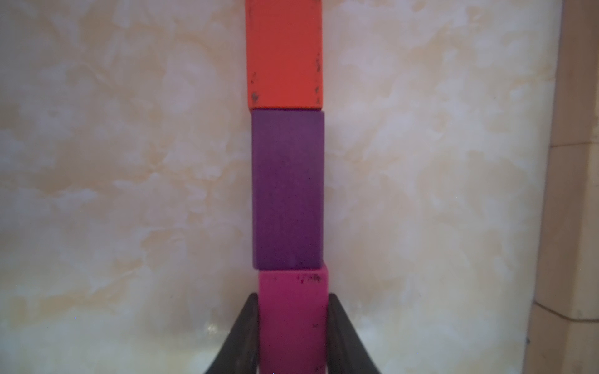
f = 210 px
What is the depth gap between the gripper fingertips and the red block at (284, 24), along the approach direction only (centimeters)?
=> 3.4 centimeters from the fingertips.
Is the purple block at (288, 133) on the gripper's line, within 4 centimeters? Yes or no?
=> No.
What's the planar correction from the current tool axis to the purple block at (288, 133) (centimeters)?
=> You'd move 0.2 centimeters left and 6.8 centimeters up.
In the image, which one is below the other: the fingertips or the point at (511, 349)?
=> In the image, the point at (511, 349) is below the fingertips.
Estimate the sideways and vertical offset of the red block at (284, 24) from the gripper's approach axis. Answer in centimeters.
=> It's 0.3 centimeters left and 10.3 centimeters up in the gripper's frame.
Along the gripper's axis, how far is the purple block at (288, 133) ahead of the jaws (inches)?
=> 0.7 inches more.
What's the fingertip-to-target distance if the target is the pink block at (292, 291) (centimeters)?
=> Distance is 1.7 centimeters.
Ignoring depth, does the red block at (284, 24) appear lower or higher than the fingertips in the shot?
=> In the shot, the red block at (284, 24) appears higher than the fingertips.
